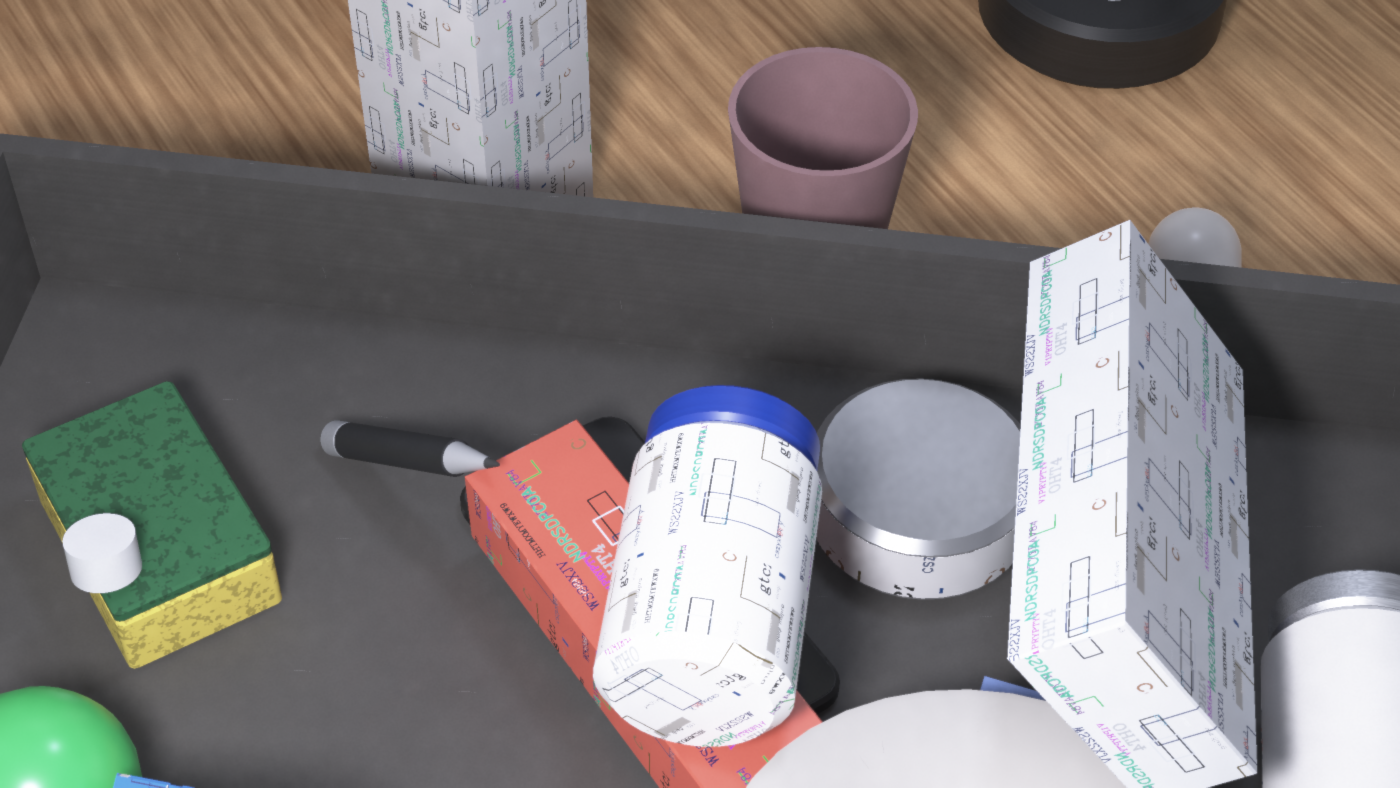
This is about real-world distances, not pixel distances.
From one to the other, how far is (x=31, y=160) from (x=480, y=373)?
0.639 ft

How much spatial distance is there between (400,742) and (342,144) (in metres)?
0.31

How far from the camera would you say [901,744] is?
0.76 m

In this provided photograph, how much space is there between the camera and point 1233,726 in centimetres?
71.7

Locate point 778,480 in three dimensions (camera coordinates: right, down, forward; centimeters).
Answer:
(2.6, 2.8, 76.3)

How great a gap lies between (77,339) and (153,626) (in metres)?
0.17

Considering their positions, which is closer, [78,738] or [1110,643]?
[1110,643]

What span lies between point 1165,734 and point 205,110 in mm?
542

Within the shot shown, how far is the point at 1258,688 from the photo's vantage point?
0.84m

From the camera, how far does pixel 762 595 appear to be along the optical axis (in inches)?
28.94

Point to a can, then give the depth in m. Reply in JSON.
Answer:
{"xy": [919, 488], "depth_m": 0.855}

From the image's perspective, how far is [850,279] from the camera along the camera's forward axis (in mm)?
899

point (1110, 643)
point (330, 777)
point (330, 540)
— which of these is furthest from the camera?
point (330, 540)

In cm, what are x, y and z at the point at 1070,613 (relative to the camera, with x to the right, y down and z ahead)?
(11.0, 6.5, 69.3)

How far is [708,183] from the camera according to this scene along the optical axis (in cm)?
101.2

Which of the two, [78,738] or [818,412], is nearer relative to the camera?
[78,738]

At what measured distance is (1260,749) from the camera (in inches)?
32.43

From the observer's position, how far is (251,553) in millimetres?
832

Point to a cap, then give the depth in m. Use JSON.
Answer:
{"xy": [102, 553], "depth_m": 0.806}
